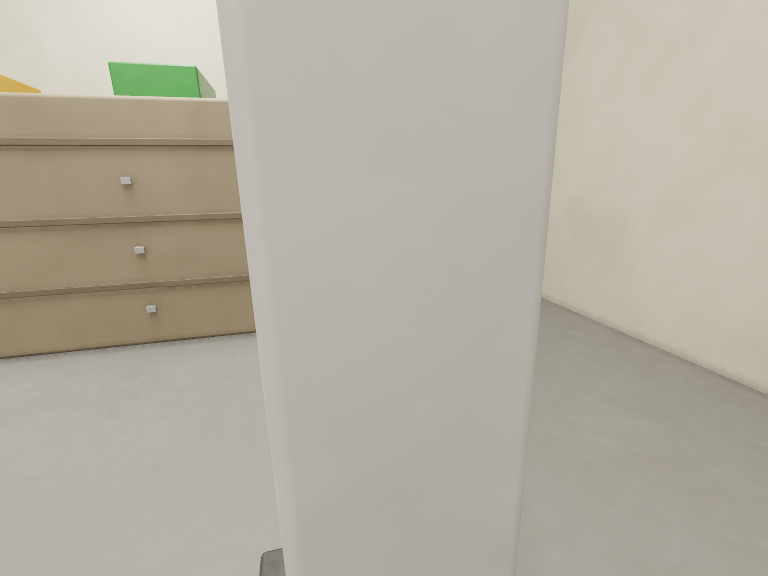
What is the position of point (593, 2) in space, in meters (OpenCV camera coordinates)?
(1.026, -1.398, 1.803)

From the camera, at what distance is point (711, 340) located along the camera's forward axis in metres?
1.407

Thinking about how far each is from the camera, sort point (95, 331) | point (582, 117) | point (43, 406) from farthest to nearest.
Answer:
point (582, 117)
point (95, 331)
point (43, 406)

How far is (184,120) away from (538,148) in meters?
1.722

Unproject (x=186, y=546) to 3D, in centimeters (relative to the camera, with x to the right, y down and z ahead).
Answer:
(-40.9, 53.5, 76.1)

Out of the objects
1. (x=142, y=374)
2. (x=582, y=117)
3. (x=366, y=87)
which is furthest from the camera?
(x=582, y=117)

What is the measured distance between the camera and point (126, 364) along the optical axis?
1.580 meters

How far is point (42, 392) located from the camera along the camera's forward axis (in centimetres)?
137.1

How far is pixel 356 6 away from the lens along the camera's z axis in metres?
0.252

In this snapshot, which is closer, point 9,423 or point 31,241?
point 9,423

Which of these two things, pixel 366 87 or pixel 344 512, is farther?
pixel 344 512

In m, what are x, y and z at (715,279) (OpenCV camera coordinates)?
(1.239, -0.032, 1.376)

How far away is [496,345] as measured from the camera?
34.9cm

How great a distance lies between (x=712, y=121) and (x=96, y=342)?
2711 millimetres

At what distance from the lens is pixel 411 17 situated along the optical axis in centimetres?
26.2

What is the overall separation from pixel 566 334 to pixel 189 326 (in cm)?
183.8

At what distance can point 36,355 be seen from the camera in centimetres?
169.0

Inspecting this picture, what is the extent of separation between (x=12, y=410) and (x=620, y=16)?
113.91 inches

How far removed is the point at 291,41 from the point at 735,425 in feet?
4.956

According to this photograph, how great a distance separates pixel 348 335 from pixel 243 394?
1172 millimetres

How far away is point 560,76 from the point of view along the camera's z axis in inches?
11.87

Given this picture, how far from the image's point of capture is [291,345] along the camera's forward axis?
0.989 ft

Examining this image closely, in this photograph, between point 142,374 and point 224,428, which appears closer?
point 224,428
